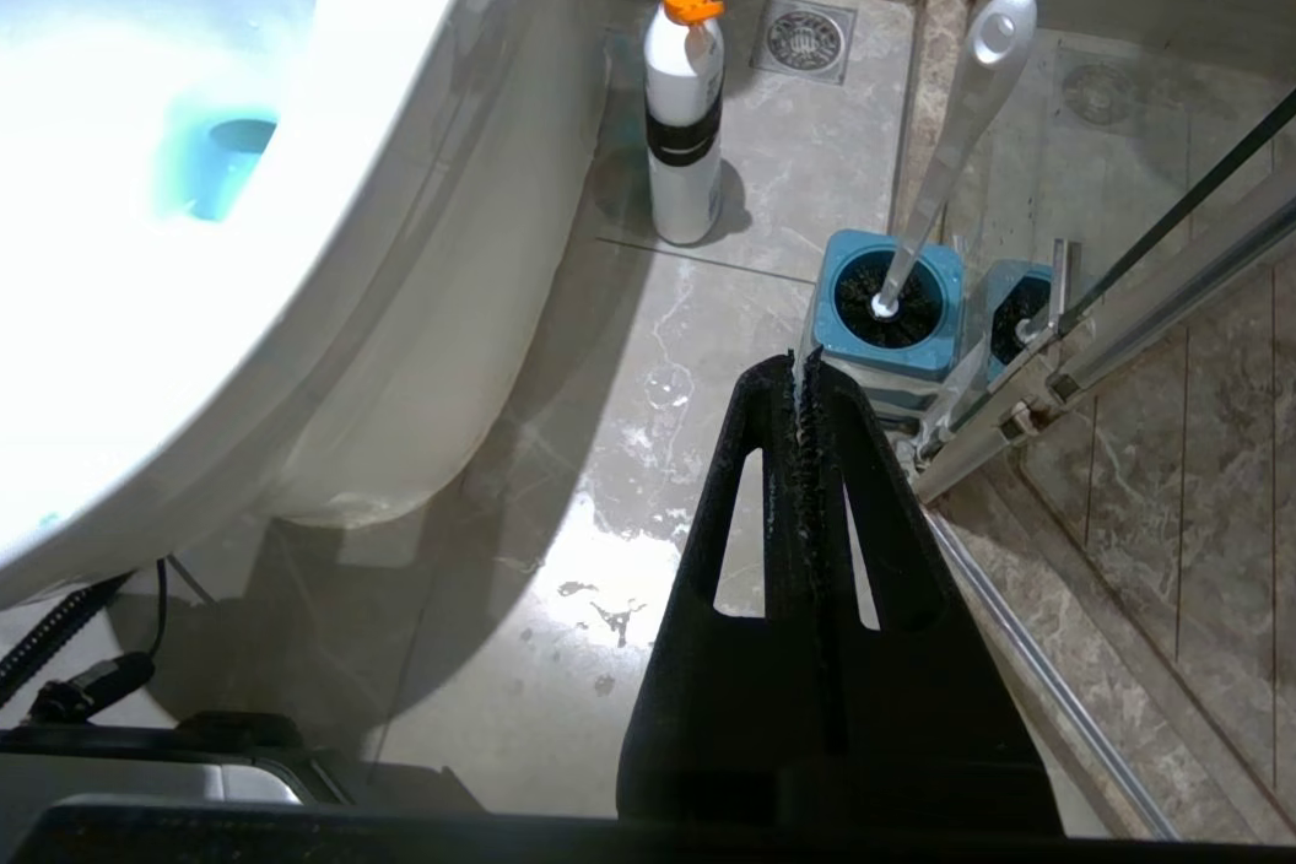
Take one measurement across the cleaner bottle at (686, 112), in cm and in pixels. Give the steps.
Physical size ≈ 5.9 cm
Endpoints: (644, 112), (722, 112)
Size in the image = 722 − 644 = 78 px
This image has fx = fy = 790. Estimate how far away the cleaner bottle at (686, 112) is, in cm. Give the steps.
Distance from the camera = focal length × physical size / size in the image = 790 × 5.9 / 78 = 59.8 cm
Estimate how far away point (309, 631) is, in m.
0.654
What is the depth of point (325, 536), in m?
0.679
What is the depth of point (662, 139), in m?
0.615
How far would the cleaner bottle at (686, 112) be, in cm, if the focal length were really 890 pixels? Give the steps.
Distance from the camera = focal length × physical size / size in the image = 890 × 5.9 / 78 = 67.3 cm
